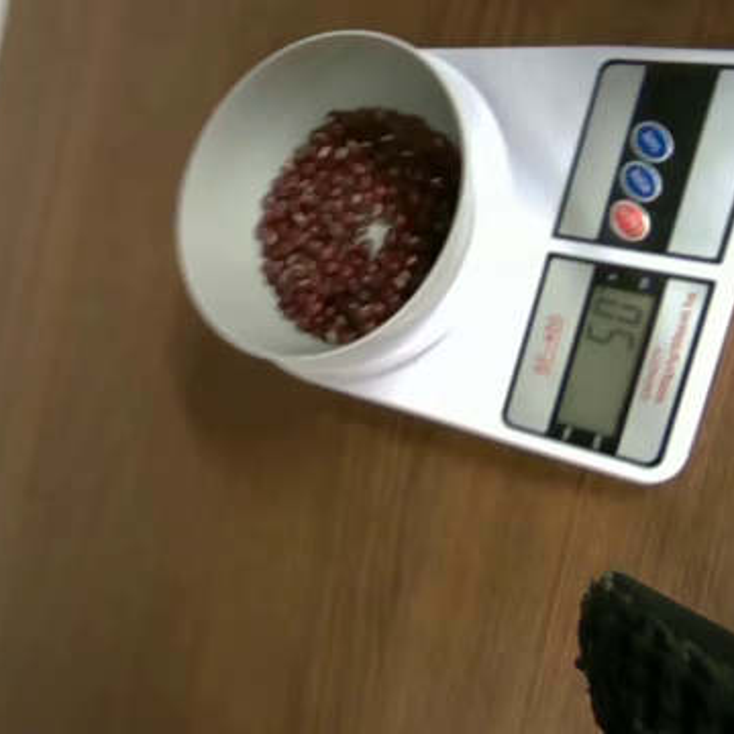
**Side offset from my fingertips to the bowl at (x=349, y=70)?**
right by 2.5 centimeters

**Am I, at my fingertips, closer than 40 centimeters to the scale at (x=565, y=370)?**
yes

**What advance is still needed to bring the fingertips level with the bowl at (x=349, y=70)?**
around 20.6 centimeters

**Would the gripper have to move left or right to meet the display at (x=616, y=323)?**
right

**How far from the camera would you say the display at (x=616, y=323) is?**
around 23.8 centimeters

**Figure out if the end effector must move up or down in its own image frame to point at the bowl at (x=349, y=70).**
up

